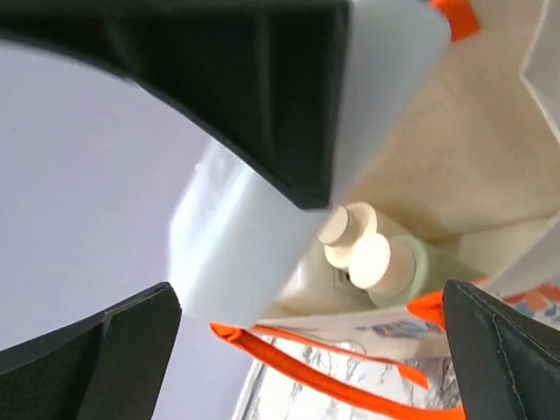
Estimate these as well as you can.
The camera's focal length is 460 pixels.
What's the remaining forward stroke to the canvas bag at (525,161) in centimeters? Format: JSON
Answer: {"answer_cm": 21.1}
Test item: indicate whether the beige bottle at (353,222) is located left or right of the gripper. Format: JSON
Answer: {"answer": "right"}
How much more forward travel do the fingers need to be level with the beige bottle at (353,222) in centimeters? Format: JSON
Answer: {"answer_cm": 20.0}
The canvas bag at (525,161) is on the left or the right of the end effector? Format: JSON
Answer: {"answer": "right"}
